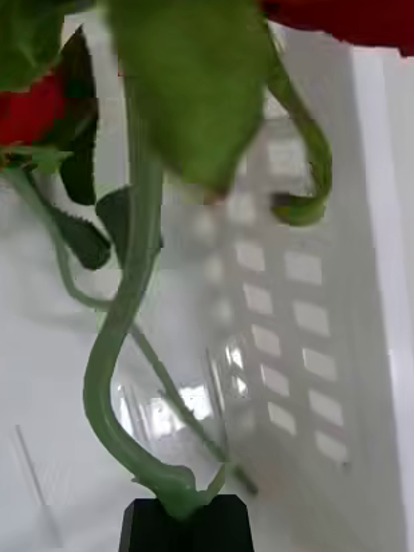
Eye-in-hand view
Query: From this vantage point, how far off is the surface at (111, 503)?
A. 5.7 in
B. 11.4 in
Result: B
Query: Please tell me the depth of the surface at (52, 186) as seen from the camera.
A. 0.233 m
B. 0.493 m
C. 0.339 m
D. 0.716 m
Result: A
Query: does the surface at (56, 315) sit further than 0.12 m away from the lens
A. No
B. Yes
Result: B
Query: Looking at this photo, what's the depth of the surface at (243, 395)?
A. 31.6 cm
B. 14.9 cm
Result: A
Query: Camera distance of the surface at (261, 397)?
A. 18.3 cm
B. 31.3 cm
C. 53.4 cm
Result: B
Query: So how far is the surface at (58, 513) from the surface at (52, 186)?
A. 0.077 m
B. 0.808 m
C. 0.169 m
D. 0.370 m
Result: C
